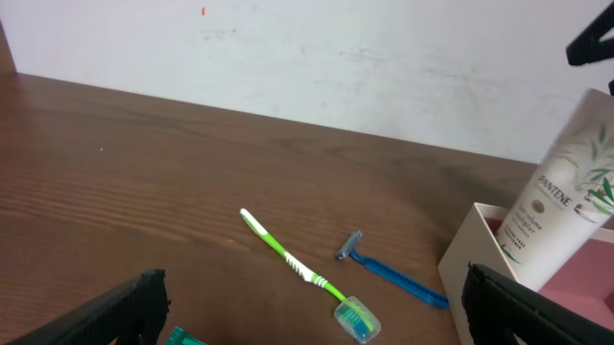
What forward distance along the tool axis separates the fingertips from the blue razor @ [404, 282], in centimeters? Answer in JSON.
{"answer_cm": 16.3}
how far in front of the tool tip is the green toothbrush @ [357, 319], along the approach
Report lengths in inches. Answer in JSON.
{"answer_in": 4.3}
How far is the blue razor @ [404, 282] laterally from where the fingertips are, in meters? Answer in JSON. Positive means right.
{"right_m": 0.096}
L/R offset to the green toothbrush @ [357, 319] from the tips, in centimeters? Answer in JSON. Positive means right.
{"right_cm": 4.0}
